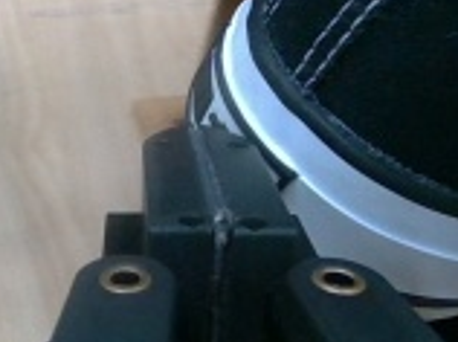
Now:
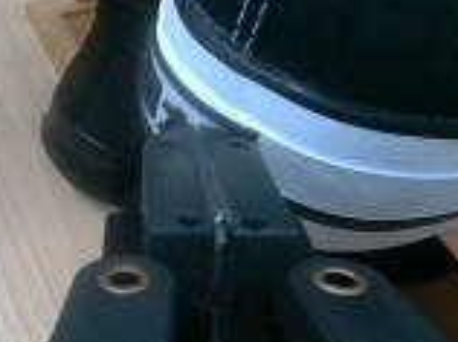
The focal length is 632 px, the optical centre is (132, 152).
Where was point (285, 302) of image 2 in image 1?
on the gripper
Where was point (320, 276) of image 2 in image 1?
on the gripper
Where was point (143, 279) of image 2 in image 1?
on the gripper
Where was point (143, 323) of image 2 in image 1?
on the gripper
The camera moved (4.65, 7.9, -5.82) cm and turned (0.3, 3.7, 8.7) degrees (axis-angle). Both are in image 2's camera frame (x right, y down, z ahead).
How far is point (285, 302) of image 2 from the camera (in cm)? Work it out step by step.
In image 1: it moves with the camera, so can't triangulate
Estimated depth ≈ 7.5 cm
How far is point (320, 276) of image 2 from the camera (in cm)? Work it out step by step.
In image 1: it moves with the camera, so can't triangulate
Estimated depth ≈ 7.5 cm
